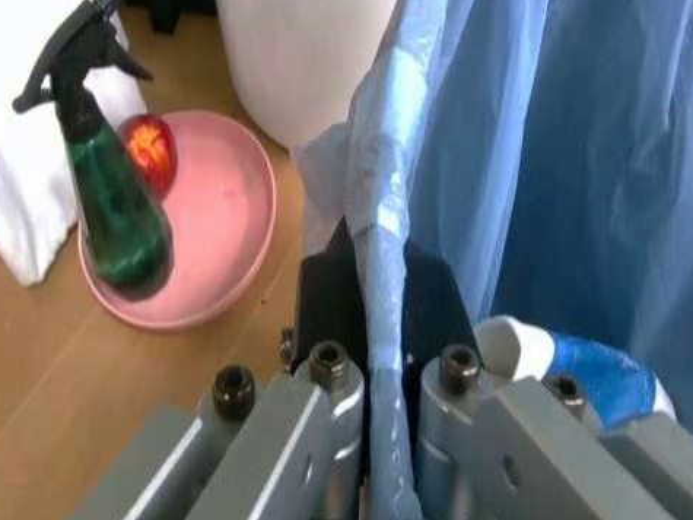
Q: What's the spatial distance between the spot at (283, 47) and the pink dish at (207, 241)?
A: 172 millimetres
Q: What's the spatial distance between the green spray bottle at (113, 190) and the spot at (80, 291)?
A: 136 millimetres
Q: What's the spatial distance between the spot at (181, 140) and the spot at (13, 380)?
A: 250 millimetres
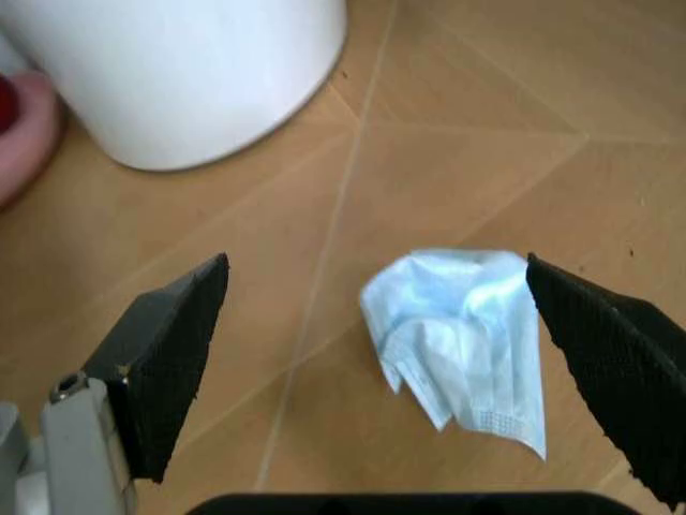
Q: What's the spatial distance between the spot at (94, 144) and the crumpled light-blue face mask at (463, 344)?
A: 445 millimetres
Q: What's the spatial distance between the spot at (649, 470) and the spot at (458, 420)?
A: 128 millimetres
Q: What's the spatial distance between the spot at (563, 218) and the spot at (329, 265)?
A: 180 millimetres
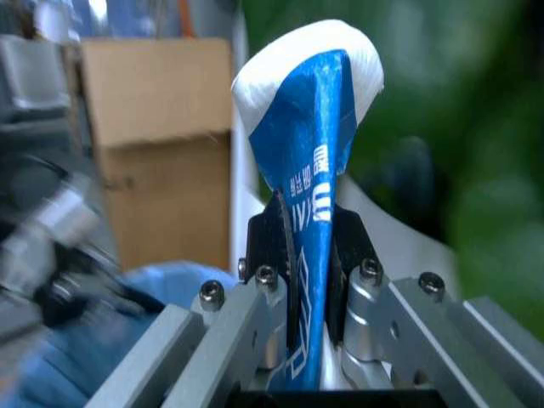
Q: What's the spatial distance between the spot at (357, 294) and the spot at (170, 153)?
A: 722 millimetres
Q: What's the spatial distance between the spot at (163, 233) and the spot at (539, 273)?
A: 776 millimetres
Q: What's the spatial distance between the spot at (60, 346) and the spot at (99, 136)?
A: 404 millimetres
